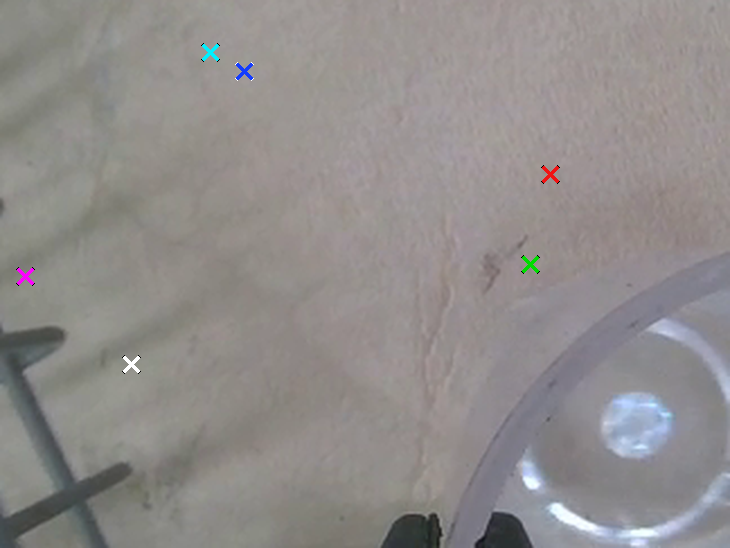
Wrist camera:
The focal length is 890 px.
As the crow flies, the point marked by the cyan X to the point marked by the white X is 8 centimeters.
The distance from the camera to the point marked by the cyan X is 21 centimeters.
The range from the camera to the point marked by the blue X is 21 centimeters.
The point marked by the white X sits 22 centimeters from the camera.
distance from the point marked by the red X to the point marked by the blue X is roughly 7 centimeters
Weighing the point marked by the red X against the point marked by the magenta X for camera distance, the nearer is the point marked by the red X.
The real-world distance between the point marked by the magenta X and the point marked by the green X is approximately 12 centimeters.
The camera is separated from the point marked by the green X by 19 centimeters.
